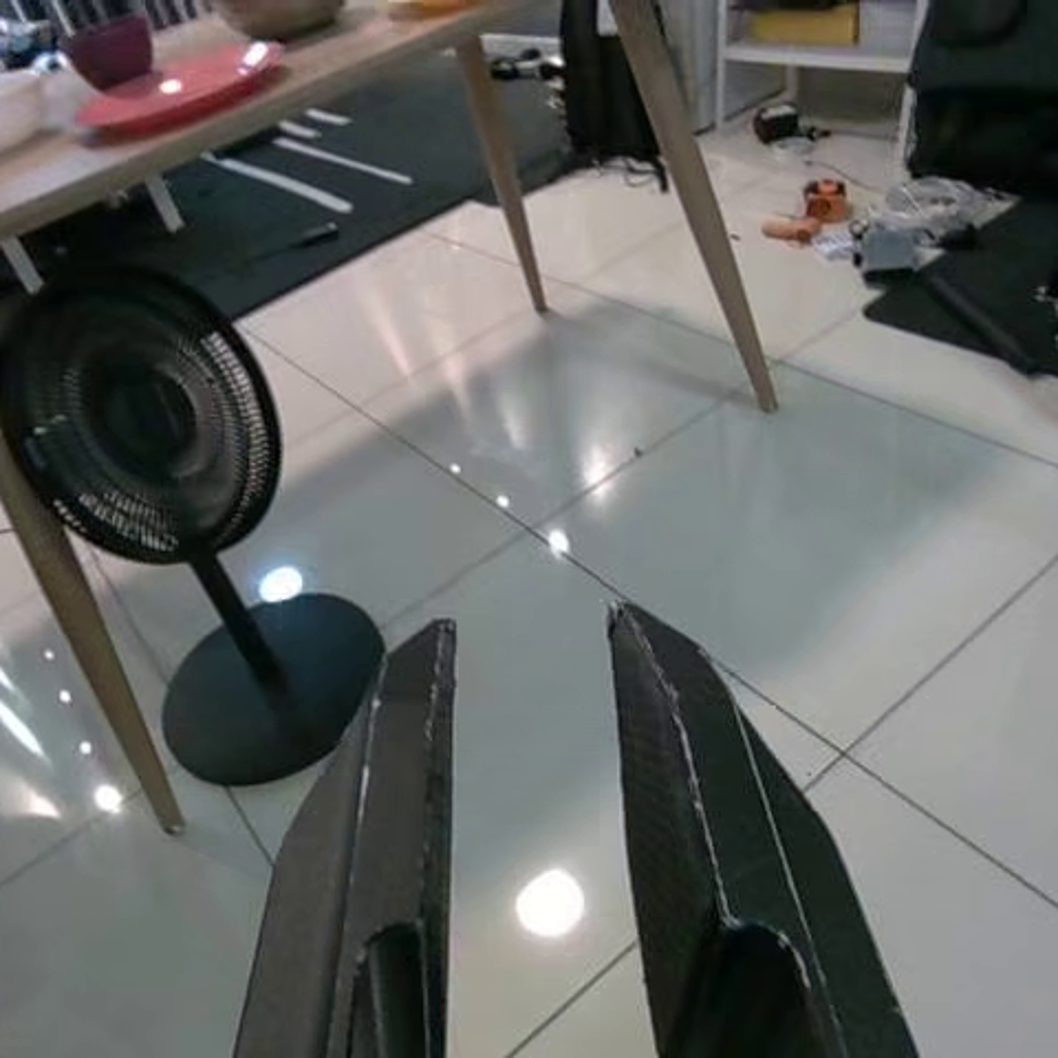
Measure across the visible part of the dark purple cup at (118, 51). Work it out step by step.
Real size ≈ 8.0 cm
Edge pixels: (73, 67), (150, 41)
Size in pixels = √((150 − 73)² + (67 − 41)²) = 81 px
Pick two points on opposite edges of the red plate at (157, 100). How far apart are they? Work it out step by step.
Real size ≈ 18.5 cm
Edge pixels: (88, 127), (282, 54)
Size in pixels = √((282 − 88)² + (127 − 54)²) = 207 px
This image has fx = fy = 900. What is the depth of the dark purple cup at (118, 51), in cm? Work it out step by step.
Distance from the camera = focal length × real size / size in pixels = 900 × 8.0 / 81 = 88.9 cm
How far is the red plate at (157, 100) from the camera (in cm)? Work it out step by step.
Distance from the camera = focal length × real size / size in pixels = 900 × 18.5 / 207 = 80.4 cm
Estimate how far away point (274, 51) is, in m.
0.807
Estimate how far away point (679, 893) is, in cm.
7.2
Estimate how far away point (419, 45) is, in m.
0.817
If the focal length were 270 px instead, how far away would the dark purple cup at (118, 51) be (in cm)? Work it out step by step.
Distance from the camera = focal length × real size / size in pixels = 270 × 8.0 / 81 = 26.7 cm
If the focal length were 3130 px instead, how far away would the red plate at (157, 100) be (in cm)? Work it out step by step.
Distance from the camera = focal length × real size / size in pixels = 3130 × 18.5 / 207 = 279.7 cm
